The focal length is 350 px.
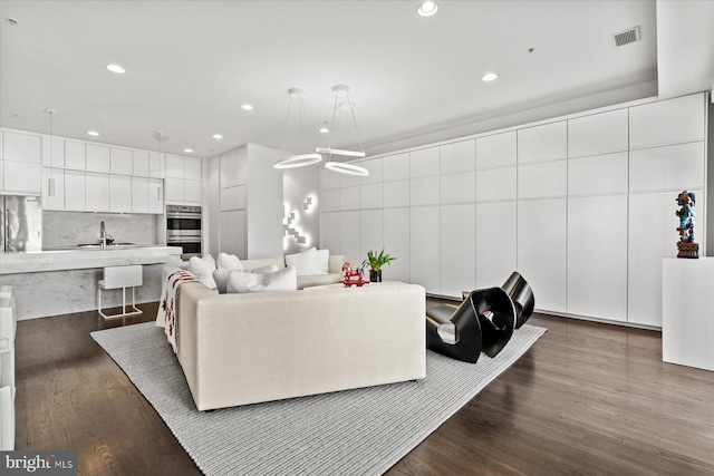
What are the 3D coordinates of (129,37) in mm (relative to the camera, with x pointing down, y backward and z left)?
(-1690, -2928, 1910)

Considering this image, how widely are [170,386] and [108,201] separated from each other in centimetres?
557

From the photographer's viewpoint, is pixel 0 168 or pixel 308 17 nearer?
pixel 308 17

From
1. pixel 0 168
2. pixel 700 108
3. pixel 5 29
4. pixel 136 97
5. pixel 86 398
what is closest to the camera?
pixel 86 398

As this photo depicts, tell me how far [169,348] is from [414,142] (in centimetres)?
490

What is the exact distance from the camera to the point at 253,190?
655 cm

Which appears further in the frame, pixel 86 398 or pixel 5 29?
pixel 5 29

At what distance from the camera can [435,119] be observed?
17.4 feet

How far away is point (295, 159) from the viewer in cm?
413

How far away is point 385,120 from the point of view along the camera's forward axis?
209 inches

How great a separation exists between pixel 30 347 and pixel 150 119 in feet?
10.8

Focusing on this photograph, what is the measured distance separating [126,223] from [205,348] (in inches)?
252

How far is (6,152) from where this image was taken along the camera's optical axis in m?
5.49

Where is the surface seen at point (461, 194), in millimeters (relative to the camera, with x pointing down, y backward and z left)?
(-680, -5438, -1630)

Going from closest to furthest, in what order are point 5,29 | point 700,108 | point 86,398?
point 86,398, point 5,29, point 700,108

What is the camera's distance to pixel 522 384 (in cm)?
257

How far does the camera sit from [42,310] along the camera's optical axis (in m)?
4.50

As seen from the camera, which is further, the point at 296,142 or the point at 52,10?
the point at 296,142

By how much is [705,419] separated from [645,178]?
2799mm

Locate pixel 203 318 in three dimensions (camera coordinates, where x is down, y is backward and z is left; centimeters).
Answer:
(47, -205, 90)

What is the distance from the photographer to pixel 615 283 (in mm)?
4129

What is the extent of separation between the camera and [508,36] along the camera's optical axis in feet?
9.70

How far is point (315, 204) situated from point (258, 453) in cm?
627
